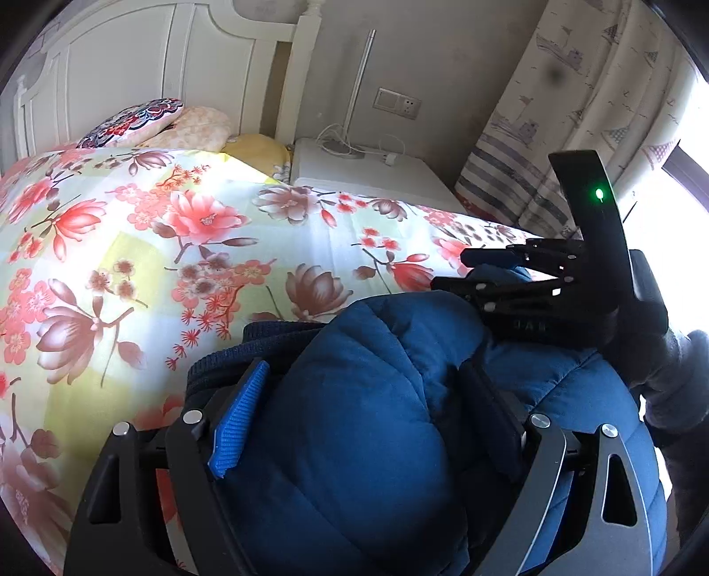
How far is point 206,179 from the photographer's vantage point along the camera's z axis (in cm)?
25.2

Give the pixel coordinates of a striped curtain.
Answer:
(576, 111)

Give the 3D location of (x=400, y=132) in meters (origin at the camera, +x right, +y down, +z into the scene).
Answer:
(0.169, -0.610, 0.905)

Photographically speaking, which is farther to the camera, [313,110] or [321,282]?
[313,110]

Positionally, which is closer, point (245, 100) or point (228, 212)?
point (228, 212)

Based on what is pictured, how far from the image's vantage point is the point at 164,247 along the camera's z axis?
0.183m

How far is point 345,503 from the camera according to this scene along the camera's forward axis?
66mm

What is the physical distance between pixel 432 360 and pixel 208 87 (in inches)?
39.86

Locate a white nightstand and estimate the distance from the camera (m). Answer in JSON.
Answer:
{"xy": [372, 171], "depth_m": 0.761}

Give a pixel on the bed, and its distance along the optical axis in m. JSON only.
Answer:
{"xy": [133, 248], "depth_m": 0.159}

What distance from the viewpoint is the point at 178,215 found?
8.17 inches

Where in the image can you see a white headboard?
(146, 71)

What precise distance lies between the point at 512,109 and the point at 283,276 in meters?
0.891

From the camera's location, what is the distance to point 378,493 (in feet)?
0.228

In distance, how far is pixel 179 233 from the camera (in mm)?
201

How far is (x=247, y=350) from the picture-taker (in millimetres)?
122

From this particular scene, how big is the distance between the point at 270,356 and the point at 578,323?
16.2 centimetres

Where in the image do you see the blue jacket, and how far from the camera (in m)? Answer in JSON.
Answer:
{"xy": [355, 443], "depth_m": 0.079}

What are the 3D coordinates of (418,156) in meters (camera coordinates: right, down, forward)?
(0.249, -0.552, 0.988)

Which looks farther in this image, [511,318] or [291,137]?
[291,137]

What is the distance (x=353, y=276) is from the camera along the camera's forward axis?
23.5 cm

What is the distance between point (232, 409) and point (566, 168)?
6.93 inches
